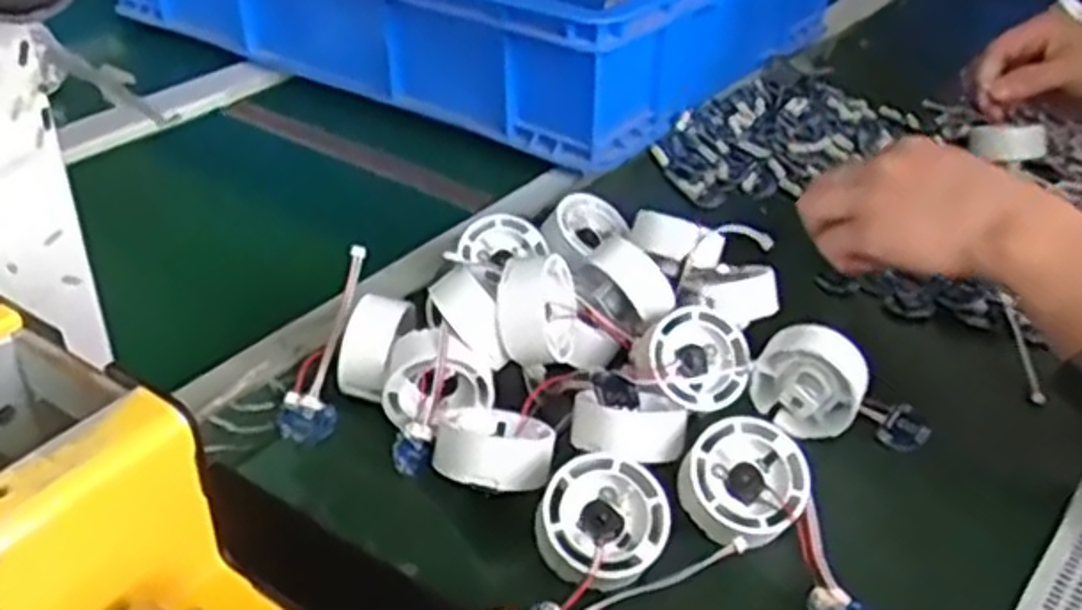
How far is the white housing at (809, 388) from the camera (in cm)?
52.1
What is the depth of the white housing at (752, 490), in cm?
46.2
